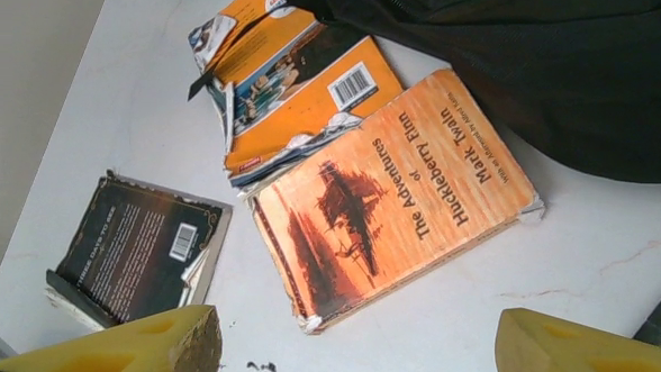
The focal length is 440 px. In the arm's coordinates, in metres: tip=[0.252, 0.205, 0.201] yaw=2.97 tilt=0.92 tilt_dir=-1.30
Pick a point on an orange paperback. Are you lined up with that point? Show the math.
Orange paperback: pixel (389, 199)
Going straight down, the gripper lands at: (517, 326)
Error right in the image ≈ -0.067 m
Error up in the image ≈ 0.078 m
Image right, in the arm's axes = (cos(yaw), sin(yaw)) = (cos(2.97), sin(2.97)) = (-0.985, 0.171)
Image up, in the arm's axes = (-sin(yaw), cos(yaw)) = (-0.171, -0.985)
Move = error right × image right + error up × image up = -0.067 × (-0.985, 0.171) + 0.078 × (-0.171, -0.985) = (0.053, -0.088) m
Goal = tip + move = (0.252, 0.205) + (0.053, -0.088) = (0.305, 0.117) m
Distance to move = √(0.053² + (-0.088)²) = 0.103 m
Lined up (within 0.02 m)? 0.103 ≥ 0.02, so no
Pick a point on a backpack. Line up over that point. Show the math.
Backpack: pixel (558, 23)
Going straight down, the gripper lands at: (517, 326)
Error right in the image ≈ 0.048 m
Error up in the image ≈ 0.110 m
Image right, in the arm's axes = (cos(yaw), sin(yaw)) = (cos(2.97), sin(2.97)) = (-0.985, 0.171)
Image up, in the arm's axes = (-sin(yaw), cos(yaw)) = (-0.171, -0.985)
Move = error right × image right + error up × image up = 0.048 × (-0.985, 0.171) + 0.110 × (-0.171, -0.985) = (-0.066, -0.100) m
Goal = tip + move = (0.252, 0.205) + (-0.066, -0.100) = (0.186, 0.105) m
Distance to move = √((-0.066)² + (-0.100)²) = 0.120 m
Lined up before moving (within 0.02 m)? 0.120 ≥ 0.02, so no
